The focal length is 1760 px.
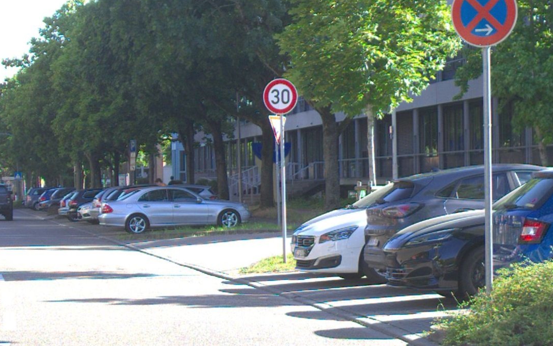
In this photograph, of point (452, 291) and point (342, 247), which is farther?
point (342, 247)

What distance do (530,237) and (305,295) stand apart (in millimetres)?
6944

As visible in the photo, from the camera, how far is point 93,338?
1643 centimetres

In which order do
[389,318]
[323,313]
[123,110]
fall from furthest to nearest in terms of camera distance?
[123,110]
[323,313]
[389,318]

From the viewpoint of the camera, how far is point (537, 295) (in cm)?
1502

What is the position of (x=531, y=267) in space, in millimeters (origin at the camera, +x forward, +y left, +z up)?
(16970, -2454, -902)

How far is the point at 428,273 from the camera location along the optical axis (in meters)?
19.6

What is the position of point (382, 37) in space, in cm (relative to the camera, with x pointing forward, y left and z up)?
(2987, -180, 228)

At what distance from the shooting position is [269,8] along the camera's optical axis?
160ft

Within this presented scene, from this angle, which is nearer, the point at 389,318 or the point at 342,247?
the point at 389,318

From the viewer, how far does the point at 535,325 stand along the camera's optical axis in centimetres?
1430

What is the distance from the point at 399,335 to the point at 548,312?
2.87 metres

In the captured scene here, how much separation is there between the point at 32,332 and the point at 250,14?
37413 mm

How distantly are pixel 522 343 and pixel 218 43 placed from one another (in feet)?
116

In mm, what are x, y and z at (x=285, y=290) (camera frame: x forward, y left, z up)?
(24703, -133, -1638)

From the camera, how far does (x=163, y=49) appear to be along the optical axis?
51.9 metres

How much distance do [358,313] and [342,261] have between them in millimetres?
4474

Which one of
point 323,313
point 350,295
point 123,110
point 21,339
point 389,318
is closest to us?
point 21,339

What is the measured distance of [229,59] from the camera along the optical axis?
5828 centimetres

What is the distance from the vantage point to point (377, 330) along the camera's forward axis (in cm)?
1789

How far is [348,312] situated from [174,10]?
2931cm

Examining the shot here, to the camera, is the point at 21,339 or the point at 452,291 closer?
the point at 21,339

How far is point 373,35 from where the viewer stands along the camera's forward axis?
29787 mm
